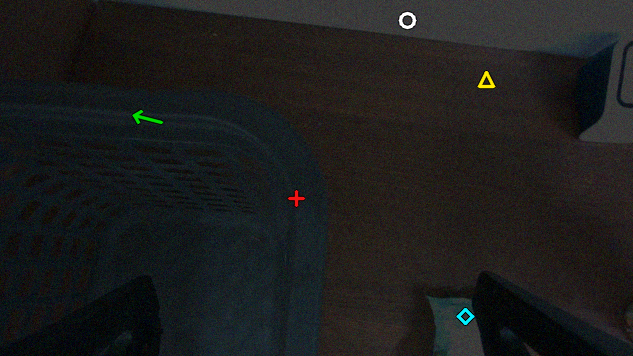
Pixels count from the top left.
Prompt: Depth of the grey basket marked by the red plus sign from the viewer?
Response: About 167 millimetres

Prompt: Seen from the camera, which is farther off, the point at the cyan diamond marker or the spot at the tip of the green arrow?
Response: The point at the cyan diamond marker

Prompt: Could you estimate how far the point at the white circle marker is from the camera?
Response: About 486 millimetres

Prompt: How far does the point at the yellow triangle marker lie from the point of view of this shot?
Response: About 499 millimetres

